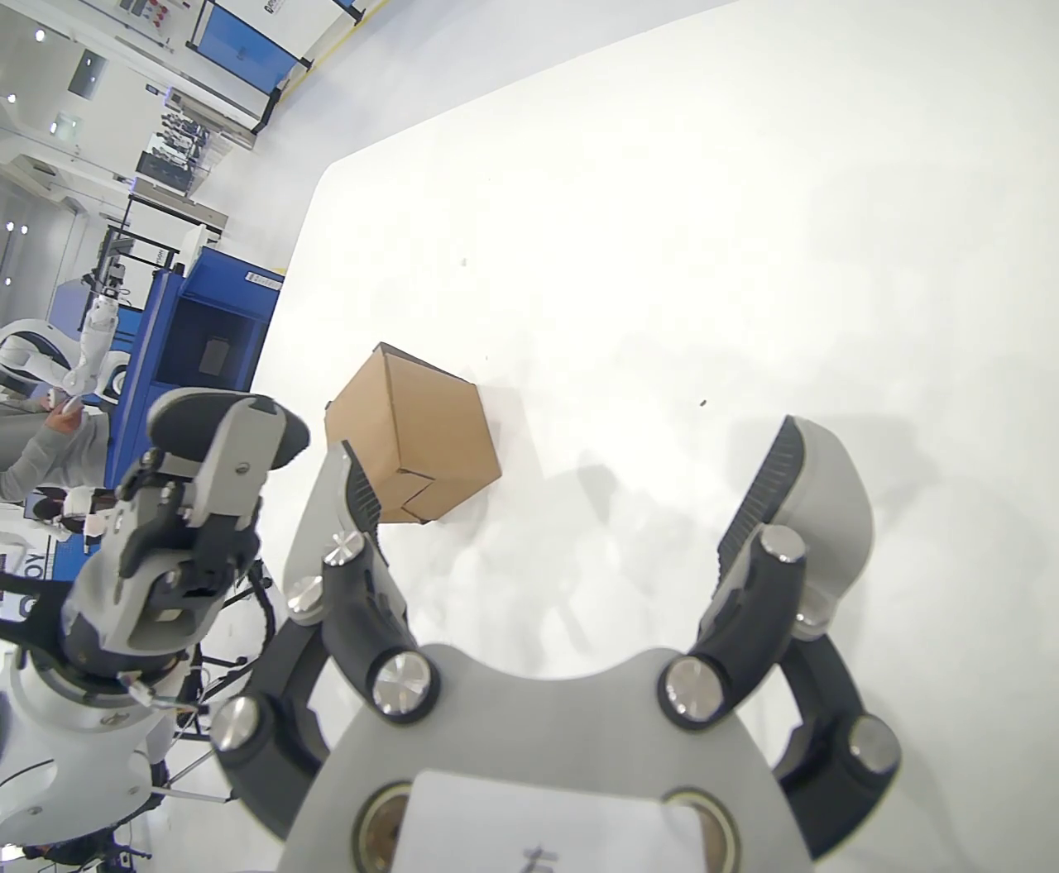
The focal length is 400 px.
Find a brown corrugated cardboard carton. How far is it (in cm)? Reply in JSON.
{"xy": [414, 422], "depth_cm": 24.1}
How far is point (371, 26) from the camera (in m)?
3.227
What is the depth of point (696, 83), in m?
0.245
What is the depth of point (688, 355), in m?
0.214
